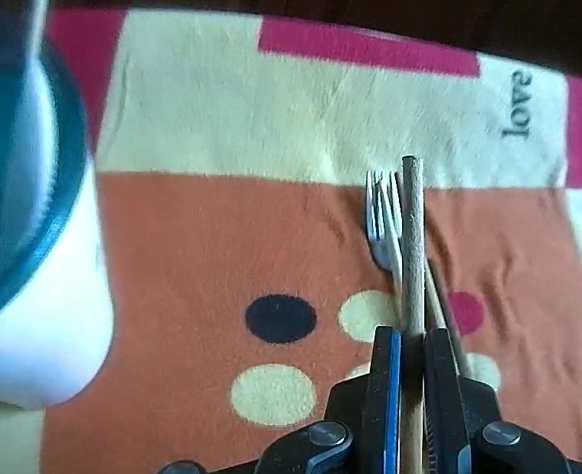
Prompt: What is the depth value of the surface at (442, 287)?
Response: roughly 26.2 centimetres

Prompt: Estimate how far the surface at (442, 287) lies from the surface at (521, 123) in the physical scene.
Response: roughly 15.2 centimetres

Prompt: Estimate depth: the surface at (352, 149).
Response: roughly 30.1 centimetres

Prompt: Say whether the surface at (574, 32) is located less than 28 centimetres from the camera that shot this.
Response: no

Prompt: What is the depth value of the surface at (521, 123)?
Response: roughly 31.5 centimetres

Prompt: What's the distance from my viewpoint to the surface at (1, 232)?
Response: roughly 14.1 centimetres

